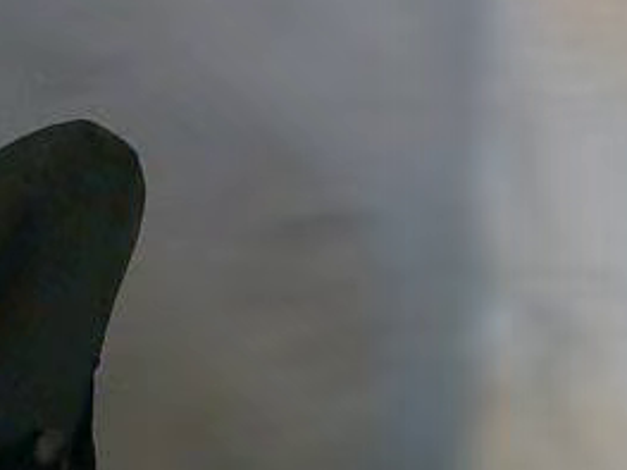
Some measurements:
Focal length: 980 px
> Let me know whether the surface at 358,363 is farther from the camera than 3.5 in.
Yes.
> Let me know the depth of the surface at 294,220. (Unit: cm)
~20.9 cm.
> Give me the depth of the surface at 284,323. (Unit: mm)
~201 mm.
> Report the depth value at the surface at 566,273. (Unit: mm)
~365 mm.
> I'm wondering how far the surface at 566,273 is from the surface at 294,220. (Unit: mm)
~185 mm.
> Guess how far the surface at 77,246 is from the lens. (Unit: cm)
~8.7 cm.
